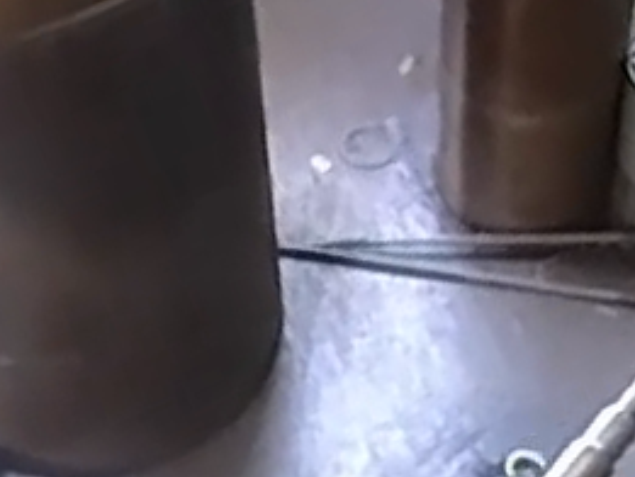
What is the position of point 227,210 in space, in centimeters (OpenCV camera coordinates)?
(-2.8, -0.8, 48.4)

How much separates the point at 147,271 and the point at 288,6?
0.802 ft

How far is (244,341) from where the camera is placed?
1.705ft

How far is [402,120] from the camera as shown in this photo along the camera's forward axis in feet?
2.00

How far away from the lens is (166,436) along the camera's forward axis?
50.7 cm

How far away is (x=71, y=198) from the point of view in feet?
1.36

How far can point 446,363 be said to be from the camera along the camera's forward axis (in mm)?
533

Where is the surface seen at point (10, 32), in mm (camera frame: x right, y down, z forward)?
(-71, -48, 372)

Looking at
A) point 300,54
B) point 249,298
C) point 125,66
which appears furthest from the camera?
point 300,54

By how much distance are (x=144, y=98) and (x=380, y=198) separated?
0.620ft

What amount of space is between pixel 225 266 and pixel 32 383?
0.237 ft

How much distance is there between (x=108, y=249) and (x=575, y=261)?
7.70 inches

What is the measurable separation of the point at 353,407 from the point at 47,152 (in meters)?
0.17

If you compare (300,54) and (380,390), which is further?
(300,54)

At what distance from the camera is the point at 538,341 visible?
21.14 inches

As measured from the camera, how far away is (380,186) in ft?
1.93

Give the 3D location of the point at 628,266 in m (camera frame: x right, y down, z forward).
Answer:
(0.111, 0.010, 0.559)

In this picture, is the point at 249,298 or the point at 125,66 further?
the point at 249,298

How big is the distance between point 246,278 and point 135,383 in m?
0.06

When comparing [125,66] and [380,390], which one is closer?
[125,66]

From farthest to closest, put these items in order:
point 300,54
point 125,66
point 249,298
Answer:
1. point 300,54
2. point 249,298
3. point 125,66

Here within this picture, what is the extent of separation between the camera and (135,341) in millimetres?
471

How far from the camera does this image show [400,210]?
0.58 m
